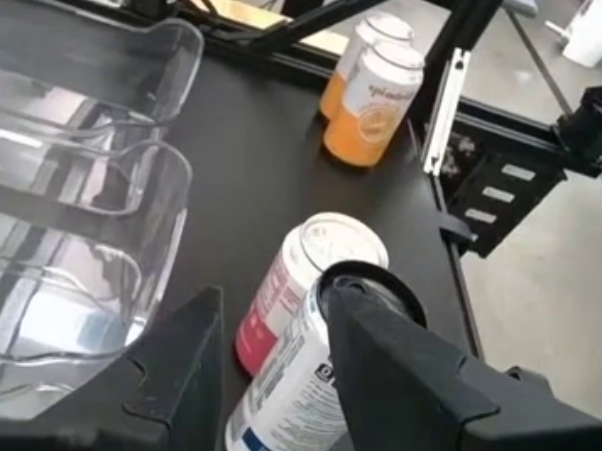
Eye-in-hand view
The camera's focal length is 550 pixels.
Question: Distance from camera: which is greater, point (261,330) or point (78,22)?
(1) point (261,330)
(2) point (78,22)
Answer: 2

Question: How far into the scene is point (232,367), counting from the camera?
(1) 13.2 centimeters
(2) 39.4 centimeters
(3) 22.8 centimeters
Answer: 2

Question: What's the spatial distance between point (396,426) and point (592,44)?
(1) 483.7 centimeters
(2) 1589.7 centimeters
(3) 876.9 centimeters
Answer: 1

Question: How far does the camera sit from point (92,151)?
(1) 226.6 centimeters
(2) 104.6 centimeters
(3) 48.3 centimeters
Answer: 3

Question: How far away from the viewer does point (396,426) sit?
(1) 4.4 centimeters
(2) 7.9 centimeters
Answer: 2

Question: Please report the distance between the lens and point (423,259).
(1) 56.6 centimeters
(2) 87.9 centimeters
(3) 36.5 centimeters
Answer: 1

